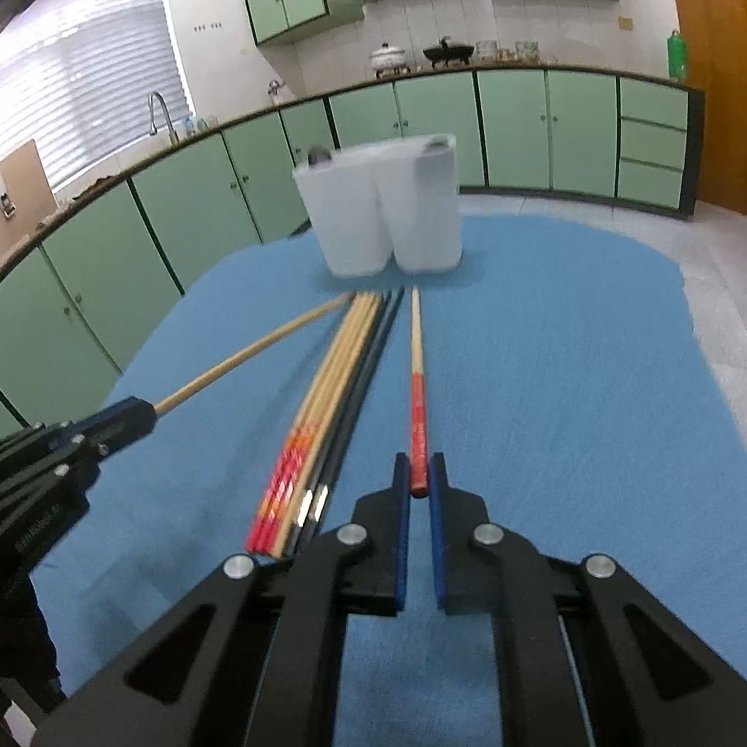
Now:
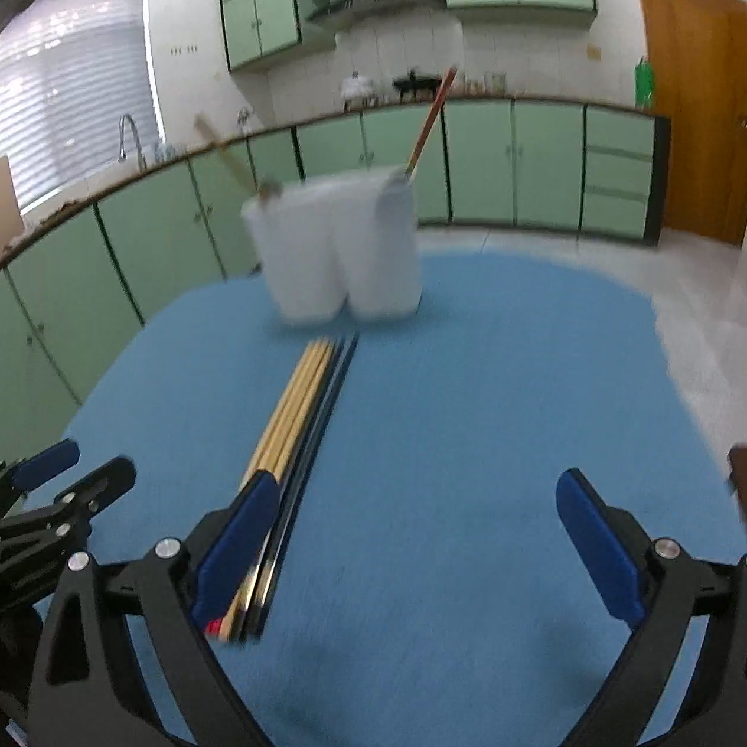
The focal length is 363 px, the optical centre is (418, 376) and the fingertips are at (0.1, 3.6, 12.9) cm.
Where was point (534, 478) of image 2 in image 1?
[565, 421]
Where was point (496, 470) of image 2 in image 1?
[531, 411]
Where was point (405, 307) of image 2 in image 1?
[447, 263]
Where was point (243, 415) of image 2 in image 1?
[297, 359]
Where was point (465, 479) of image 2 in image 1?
[502, 416]
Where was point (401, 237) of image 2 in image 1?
[444, 197]
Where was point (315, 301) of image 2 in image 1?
[361, 256]
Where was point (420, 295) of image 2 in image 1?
[460, 254]
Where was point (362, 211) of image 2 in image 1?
[407, 171]
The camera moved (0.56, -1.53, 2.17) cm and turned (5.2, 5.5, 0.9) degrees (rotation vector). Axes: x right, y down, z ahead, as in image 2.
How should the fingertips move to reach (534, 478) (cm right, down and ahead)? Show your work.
Same point in image 1: (565, 421)
Lens distortion: too large to triangulate
Estimated depth ≈ 19.0 cm
Right of the camera ≈ 6.4 cm
Down from the camera ≈ 5.7 cm
From the fingertips = (right, down, depth) - fingertips = (6.4, 5.7, 19.0) - (0.1, 3.6, 12.9) = (6.3, 2.1, 6.1) cm
Between the fingers? no
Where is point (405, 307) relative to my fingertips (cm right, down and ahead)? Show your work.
Same point in image 1: (447, 263)
Lens distortion: small
Without the rotation = (447, 263) rotated by (-5.2, -5.5, -0.9) degrees = (410, 298)
Disparity in y = 298 - 307 = -9 px, too small to triangulate
Estimated depth ≈ 32.4 cm
Right of the camera = (x - centre x) × depth / focal length = (405 - 418) × 32.4 / 363 = -1.2 cm
Down from the camera = (y - centre y) × depth / focal length = (307 - 376) × 32.4 / 363 = -6.2 cm
From the fingertips = (right, down, depth) - fingertips = (-1.2, -6.2, 32.4) - (0.1, 3.6, 12.9) = (-1.3, -9.8, 19.5) cm
Between the fingers? no
